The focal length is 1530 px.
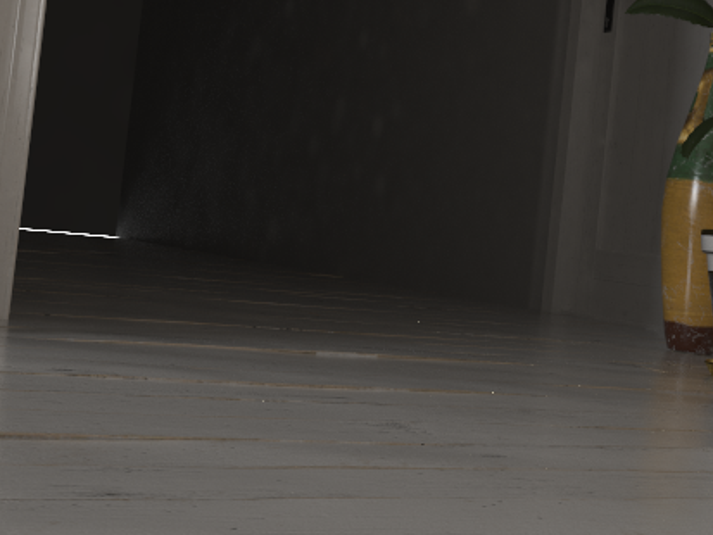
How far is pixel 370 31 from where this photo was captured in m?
6.41

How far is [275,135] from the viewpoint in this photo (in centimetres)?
719

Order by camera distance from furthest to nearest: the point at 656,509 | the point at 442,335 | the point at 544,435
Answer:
the point at 442,335 > the point at 544,435 > the point at 656,509

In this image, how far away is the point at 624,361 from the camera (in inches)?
127

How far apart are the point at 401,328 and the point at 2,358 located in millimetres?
1551

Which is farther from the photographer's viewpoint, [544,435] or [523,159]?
[523,159]

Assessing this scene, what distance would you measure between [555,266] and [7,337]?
297 centimetres

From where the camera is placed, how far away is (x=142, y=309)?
3.36m

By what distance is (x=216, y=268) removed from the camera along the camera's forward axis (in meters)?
5.98

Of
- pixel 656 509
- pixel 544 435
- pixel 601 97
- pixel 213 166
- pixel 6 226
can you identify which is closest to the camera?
pixel 656 509

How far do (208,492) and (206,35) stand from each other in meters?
6.97

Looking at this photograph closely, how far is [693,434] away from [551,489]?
0.64 m

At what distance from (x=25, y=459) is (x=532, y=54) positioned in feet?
13.5

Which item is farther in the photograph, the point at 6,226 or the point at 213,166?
the point at 213,166

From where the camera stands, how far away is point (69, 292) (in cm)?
367

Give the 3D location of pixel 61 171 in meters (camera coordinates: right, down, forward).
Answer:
(-1.71, -0.56, 8.95)

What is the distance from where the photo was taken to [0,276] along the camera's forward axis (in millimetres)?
2753

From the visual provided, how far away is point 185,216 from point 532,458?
6.55m

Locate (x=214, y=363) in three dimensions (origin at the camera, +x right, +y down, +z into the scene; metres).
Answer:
(-0.21, 0.14, 2.36)

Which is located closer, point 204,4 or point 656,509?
point 656,509

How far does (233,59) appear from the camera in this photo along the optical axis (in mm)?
7728

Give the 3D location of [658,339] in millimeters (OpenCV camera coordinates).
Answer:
(838, 198, 4229)

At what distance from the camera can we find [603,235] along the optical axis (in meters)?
5.07
